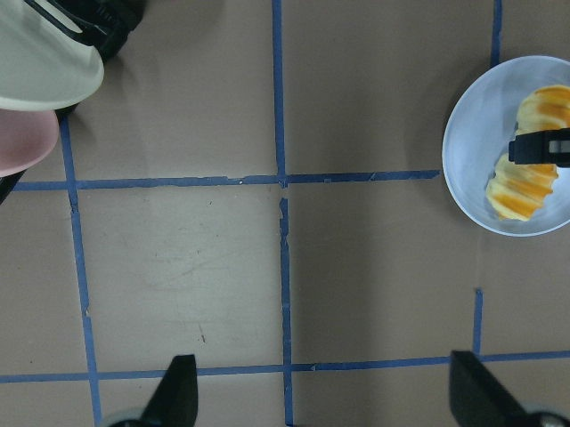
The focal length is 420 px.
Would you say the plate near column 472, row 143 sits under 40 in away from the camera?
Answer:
Yes.
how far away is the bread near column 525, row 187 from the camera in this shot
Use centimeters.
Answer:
About 46.1 cm.
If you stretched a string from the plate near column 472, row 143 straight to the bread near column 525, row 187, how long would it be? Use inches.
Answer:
About 3.0 in.
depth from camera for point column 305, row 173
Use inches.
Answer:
About 19.0 in.
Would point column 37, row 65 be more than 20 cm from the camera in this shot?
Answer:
Yes.
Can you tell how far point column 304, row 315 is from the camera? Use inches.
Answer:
About 20.4 in.
